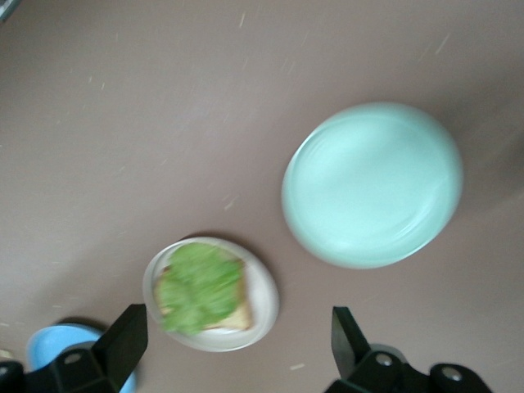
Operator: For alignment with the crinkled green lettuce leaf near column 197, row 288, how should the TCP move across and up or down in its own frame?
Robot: Left by 0.086 meters; down by 0.112 meters.
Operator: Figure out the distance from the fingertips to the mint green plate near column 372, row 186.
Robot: 0.287 meters.
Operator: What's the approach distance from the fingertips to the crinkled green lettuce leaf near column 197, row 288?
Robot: 0.301 meters.
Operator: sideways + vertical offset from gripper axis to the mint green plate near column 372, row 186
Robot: Right by 0.149 meters; up by 0.047 meters.
